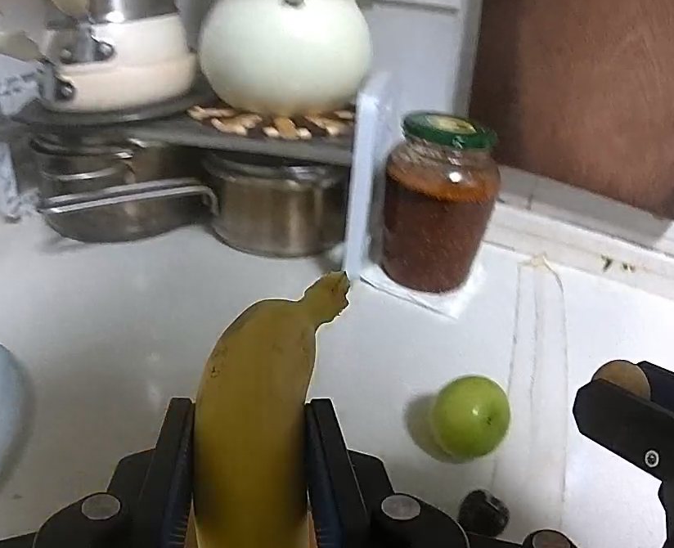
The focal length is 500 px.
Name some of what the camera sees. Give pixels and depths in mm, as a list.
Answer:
- smooth curved banana (252,467): 93 mm

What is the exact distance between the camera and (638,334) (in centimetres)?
43.1

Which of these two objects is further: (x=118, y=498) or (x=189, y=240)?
(x=189, y=240)

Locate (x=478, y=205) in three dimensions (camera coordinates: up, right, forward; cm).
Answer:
(5.6, 11.7, 40.1)

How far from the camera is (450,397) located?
28.2 centimetres

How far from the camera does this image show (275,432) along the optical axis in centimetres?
9.9

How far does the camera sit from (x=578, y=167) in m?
0.458

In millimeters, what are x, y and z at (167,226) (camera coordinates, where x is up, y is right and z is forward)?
(49, -173, 493)

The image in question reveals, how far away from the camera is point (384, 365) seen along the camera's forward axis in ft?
1.190

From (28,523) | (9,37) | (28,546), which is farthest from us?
(9,37)

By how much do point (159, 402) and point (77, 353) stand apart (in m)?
0.084

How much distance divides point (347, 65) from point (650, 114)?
302 mm

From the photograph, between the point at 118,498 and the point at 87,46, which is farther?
the point at 87,46

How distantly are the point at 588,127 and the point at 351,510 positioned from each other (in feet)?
1.559

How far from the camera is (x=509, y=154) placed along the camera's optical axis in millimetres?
479

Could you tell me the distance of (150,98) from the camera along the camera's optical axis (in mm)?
424

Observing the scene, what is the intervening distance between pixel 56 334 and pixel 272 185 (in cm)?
21.8

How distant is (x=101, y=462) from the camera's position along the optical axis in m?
0.257
